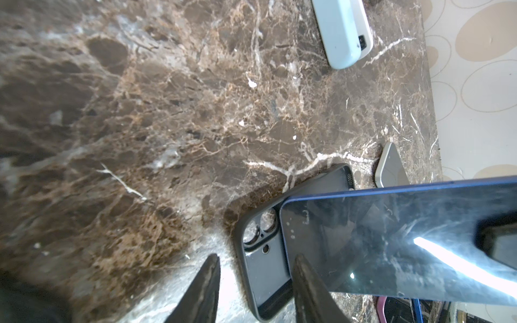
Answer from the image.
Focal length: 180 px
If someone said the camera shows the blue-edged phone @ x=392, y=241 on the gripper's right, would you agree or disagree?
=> agree
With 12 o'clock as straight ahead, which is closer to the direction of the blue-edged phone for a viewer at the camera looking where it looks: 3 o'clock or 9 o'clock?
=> 3 o'clock
